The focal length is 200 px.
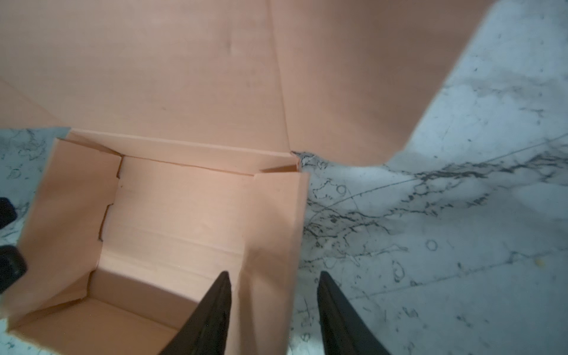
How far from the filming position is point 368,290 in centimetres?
11.4

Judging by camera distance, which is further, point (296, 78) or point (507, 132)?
point (507, 132)

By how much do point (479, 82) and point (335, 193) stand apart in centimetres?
10.8

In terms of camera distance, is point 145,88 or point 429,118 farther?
point 429,118

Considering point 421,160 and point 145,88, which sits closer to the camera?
point 145,88

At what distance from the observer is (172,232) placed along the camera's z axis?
14.2 centimetres

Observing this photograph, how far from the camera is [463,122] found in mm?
120

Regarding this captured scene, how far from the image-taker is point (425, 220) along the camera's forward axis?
0.374ft

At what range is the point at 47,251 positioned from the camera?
11.8cm

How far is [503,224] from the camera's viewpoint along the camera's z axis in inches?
4.20

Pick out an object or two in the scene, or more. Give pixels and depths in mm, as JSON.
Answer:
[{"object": "box", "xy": [172, 215], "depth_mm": 144}]

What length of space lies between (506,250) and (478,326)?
0.130 ft

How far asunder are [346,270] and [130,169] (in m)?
0.17

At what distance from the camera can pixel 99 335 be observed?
116 mm

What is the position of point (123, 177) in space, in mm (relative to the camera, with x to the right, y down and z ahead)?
(-121, 4, 157)

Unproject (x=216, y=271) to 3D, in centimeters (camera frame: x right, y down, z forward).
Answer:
(-4.0, 6.1, 13.2)

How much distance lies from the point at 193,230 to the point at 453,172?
167 millimetres

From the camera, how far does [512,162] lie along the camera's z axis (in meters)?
0.11
